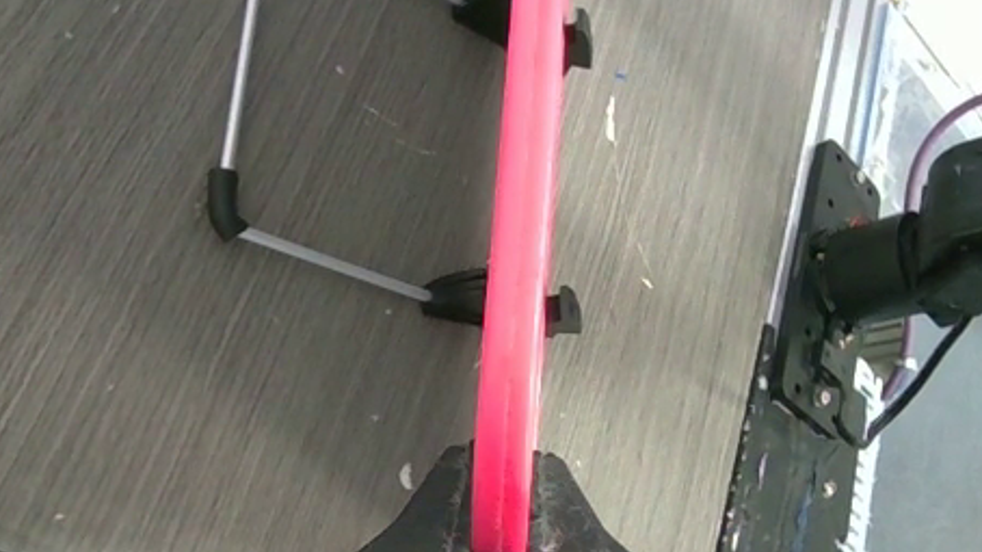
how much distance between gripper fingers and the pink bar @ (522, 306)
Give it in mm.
56 mm.
